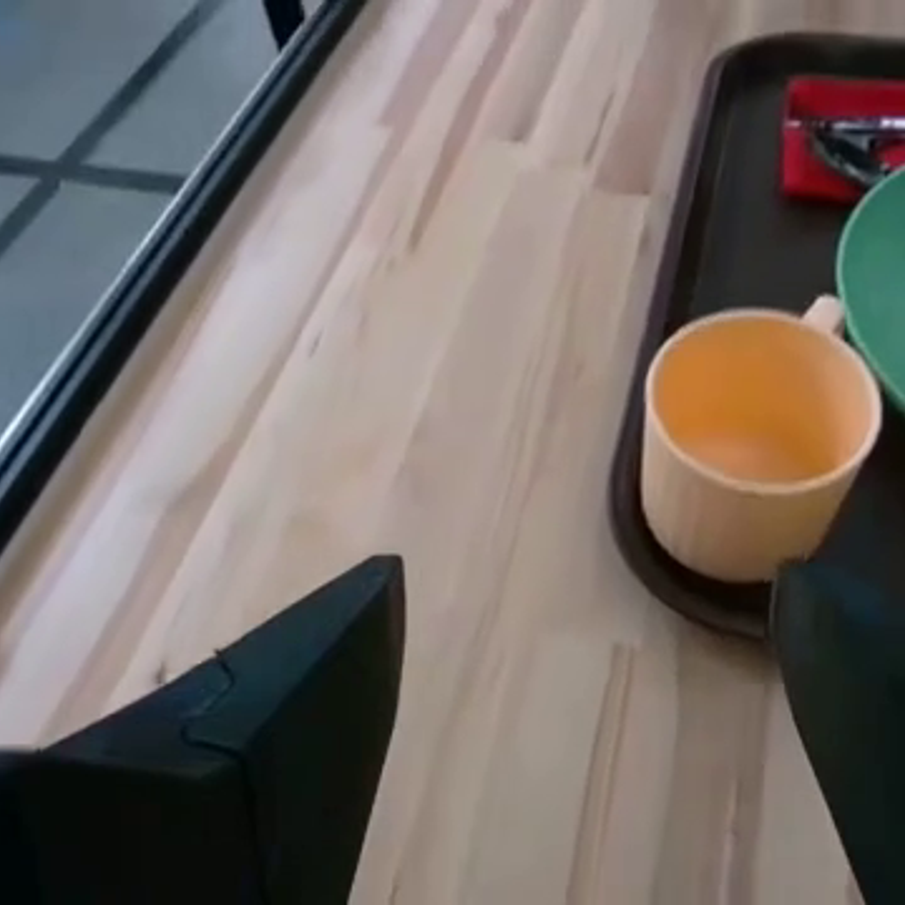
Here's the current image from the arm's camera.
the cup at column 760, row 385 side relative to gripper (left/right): right
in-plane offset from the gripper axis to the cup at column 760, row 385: right by 9 cm; down by 3 cm
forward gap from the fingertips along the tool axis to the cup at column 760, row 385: 24 cm
